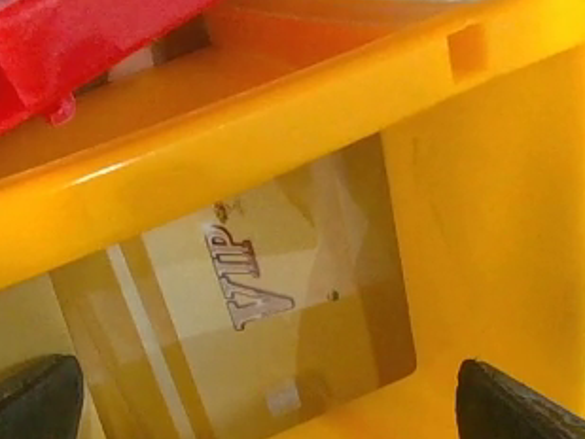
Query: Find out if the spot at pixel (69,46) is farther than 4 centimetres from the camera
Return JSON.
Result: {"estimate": true}
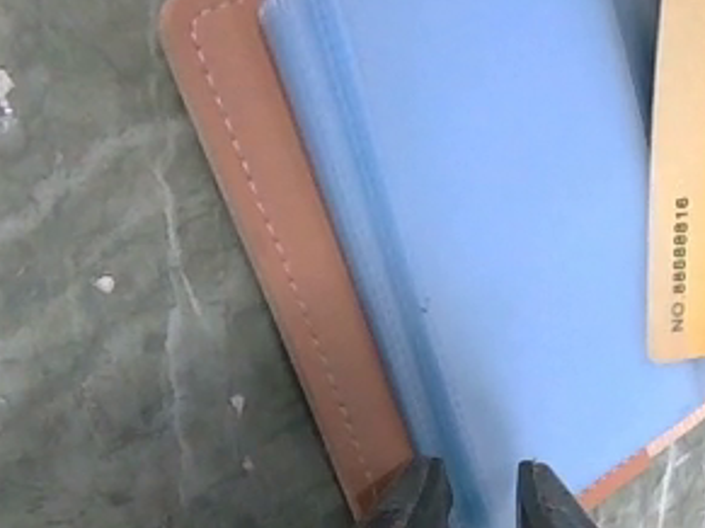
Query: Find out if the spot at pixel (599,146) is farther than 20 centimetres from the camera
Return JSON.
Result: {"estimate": false}
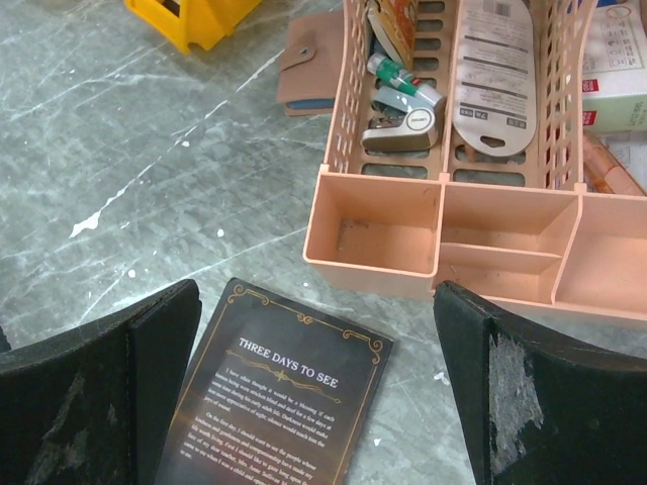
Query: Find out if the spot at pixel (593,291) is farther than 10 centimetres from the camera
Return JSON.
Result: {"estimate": true}
